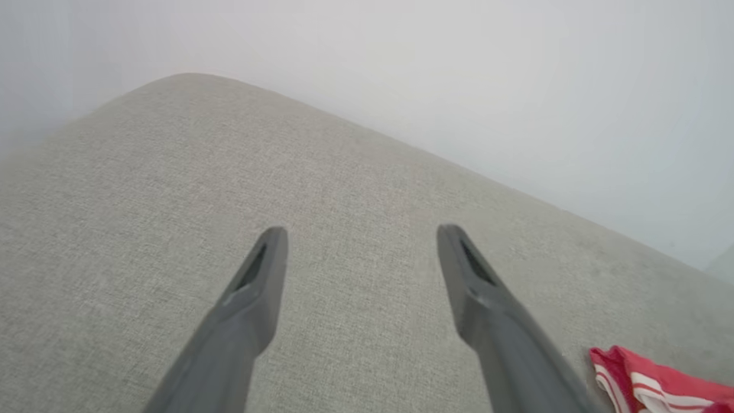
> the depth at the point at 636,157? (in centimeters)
I'd estimate 65.8 centimeters.
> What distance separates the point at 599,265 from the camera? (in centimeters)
Roughly 42.2 centimeters from the viewpoint.
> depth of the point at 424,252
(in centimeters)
33.9 centimeters, roughly.
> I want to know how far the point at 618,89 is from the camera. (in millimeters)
It's about 596 millimeters away.
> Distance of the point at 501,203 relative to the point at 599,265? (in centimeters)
Roughly 12.4 centimeters.
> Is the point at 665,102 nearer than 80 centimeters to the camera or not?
yes
